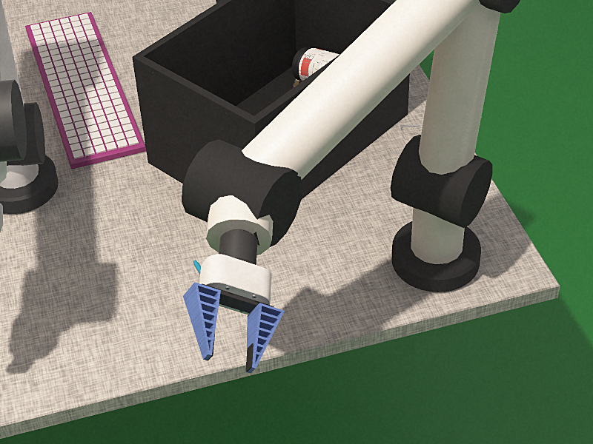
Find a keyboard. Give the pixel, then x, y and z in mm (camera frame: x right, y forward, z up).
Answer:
[84,91], at (-380, 2126, 234)

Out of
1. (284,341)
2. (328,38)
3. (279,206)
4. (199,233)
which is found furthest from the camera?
(328,38)

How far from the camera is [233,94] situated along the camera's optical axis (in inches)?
82.03

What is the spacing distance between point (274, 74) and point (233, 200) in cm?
78.4

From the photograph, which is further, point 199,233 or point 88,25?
point 88,25

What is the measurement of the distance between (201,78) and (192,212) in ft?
1.903

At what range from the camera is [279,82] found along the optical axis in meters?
2.152

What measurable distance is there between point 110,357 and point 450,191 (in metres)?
0.539

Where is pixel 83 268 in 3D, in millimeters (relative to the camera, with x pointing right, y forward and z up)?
(-329, 1831, -73)

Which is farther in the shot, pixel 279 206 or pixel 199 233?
pixel 199 233

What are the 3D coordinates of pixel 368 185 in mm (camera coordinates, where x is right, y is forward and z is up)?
(119, 1951, 60)

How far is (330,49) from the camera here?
2.107 m

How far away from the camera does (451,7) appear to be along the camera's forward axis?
146.9 cm

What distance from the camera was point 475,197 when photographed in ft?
5.527

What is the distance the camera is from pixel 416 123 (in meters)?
2.062

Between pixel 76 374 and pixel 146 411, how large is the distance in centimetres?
78.0

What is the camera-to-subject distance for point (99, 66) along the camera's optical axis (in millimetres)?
2178

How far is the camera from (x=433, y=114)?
1616 mm
